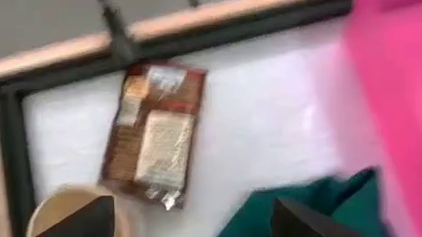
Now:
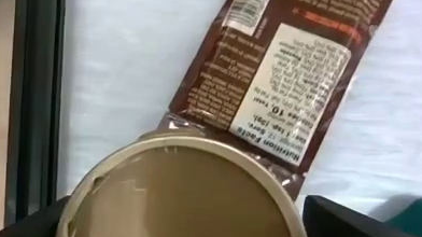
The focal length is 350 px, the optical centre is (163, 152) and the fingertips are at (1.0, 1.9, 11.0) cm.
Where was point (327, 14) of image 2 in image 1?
[172, 100]
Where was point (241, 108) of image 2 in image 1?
[138, 166]
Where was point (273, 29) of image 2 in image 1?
[145, 117]
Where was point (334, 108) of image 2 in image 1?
[192, 150]
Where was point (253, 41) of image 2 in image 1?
[134, 129]
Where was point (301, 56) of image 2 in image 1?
[165, 127]
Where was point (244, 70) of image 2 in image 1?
[134, 145]
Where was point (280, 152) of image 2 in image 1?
[168, 183]
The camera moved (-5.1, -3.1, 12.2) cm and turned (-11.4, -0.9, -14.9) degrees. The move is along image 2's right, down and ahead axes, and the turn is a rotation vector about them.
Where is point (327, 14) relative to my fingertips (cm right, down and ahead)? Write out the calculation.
In image 1: (172, 100)
Lens distortion: small
Without the rotation = (172, 100) rotated by (11.4, 0.9, 14.9) degrees = (201, 32)
Shift in x = 201 - 327 = -126 px
Pixels from centre = 201 - 163 = 38 px
Depth = (focal length * move right - pixels from centre * move ahead) / shift = (350 * (-5.1) - 38 * 12.2) / (-126) = (-1785 - 463.6) / (-126) = -2248.6 / (-126) = 17.8 cm
Right of the camera = (x - centre x) * depth / focal length = (327 - 163) * 17.8 / 350 = 8.3 cm
Down from the camera = (y - centre y) * depth / focal length = (14 - 152) * 17.8 / 350 = -7.0 cm
From the fingertips = (right, down, depth) - fingertips = (8.3, -7.0, 17.8) - (1.0, 1.9, 11.0) = (7.3, -8.9, 6.8) cm
Between the fingers? no
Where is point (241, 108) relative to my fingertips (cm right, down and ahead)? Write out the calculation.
In image 1: (138, 166)
Lens distortion: small
Without the rotation = (138, 166) rotated by (11.4, 0.9, 14.9) degrees = (149, 90)
Shift in x = 149 - 241 = -92 px
Pixels from centre = 149 - 163 = -14 px
Depth = (focal length * move right - pixels from centre * move ahead) / shift = (350 * (-5.1) - (-14) * 12.2) / (-92) = (-1785 - (-170.8)) / (-92) = -1614.2 / (-92) = 17.5 cm
Right of the camera = (x - centre x) * depth / focal length = (241 - 163) * 17.5 / 350 = 3.9 cm
Down from the camera = (y - centre y) * depth / focal length = (108 - 152) * 17.5 / 350 = -2.2 cm
From the fingertips = (right, down, depth) - fingertips = (3.9, -2.2, 17.5) - (1.0, 1.9, 11.0) = (2.9, -4.1, 6.5) cm
Between the fingers? no
